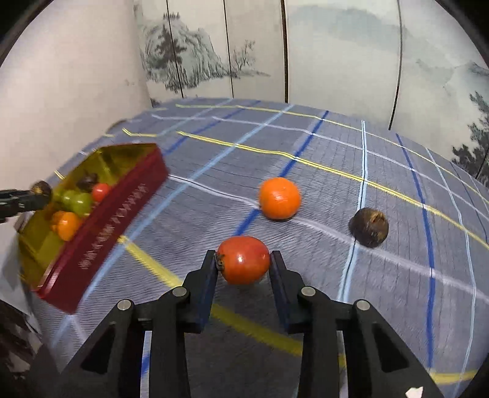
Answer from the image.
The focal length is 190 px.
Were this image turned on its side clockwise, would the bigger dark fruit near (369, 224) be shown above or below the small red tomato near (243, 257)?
below
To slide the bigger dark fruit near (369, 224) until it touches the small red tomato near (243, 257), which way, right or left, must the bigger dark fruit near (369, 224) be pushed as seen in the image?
left
